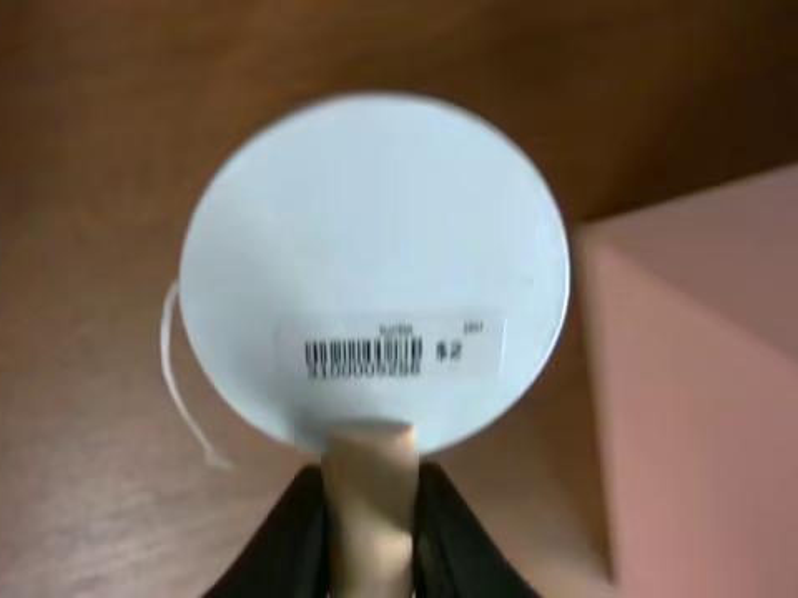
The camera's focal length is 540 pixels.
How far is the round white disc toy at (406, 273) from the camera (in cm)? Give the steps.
Actual size ≈ 5.4 cm
Endpoints: (180, 267), (569, 278)
Size in pixels = √((569 − 180)² + (278 − 267)²) = 389 px
Depth = focal length × actual size ÷ size in pixels = 540 × 5.4 ÷ 389 = 7.5 cm
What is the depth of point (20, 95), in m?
0.14
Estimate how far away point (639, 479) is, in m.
0.18
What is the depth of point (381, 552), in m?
0.08
